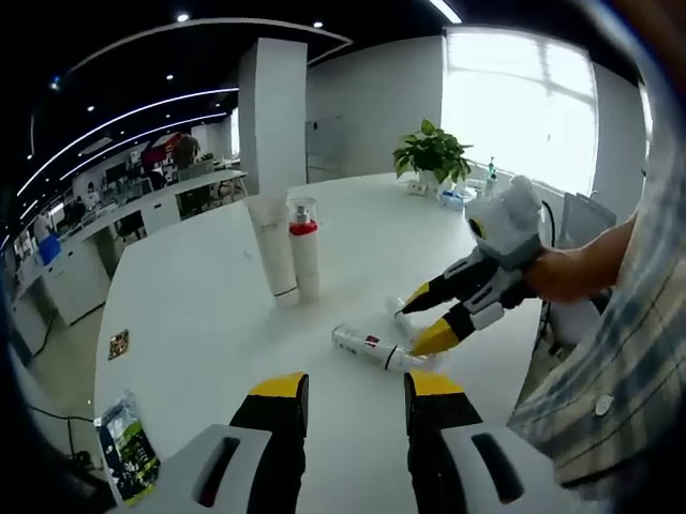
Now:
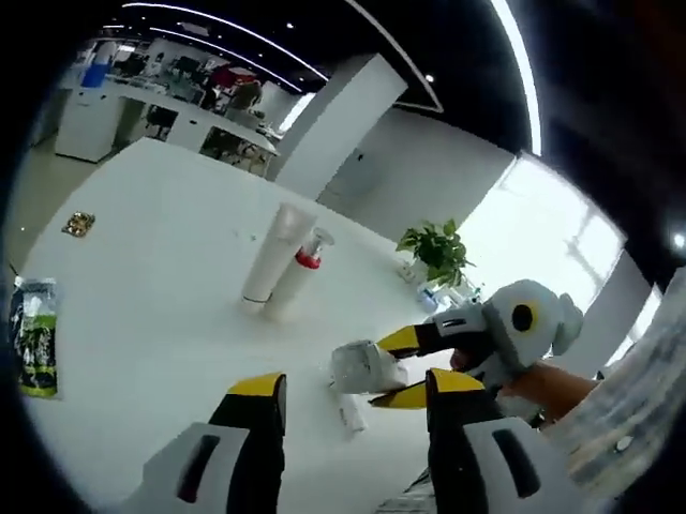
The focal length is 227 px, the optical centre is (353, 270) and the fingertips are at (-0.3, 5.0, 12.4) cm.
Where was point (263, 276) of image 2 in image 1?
[276, 267]
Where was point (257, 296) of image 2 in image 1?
[285, 286]
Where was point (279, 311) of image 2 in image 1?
[312, 287]
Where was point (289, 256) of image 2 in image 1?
[286, 236]
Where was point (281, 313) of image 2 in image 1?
[315, 288]
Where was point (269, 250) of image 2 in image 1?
[264, 242]
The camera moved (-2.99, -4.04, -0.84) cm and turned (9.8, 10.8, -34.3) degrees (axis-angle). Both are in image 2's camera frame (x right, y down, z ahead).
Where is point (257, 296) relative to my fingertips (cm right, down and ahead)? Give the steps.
Same point in image 1: (285, 286)
Lens distortion: too large to triangulate
Depth ~ 30.3 cm
Right of the camera ~ -13.6 cm
Down from the camera ~ 3.6 cm
From the fingertips = (right, down, depth) - fingertips = (-13.6, 3.6, 30.3) - (-0.3, 5.0, 12.4) = (-13.3, -1.4, 17.9) cm
Is that point where the fingertips would close? no
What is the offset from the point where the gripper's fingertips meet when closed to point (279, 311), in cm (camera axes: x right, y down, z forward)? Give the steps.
Same point in image 1: (312, 287)
Lens distortion: too large to triangulate
Depth ~ 34.2 cm
Right of the camera ~ -11.7 cm
Down from the camera ~ 6.4 cm
From the fingertips = (right, down, depth) - fingertips = (-11.7, 6.4, 34.2) - (-0.3, 5.0, 12.4) = (-11.4, 1.4, 21.8) cm
Is that point where the fingertips would close? no
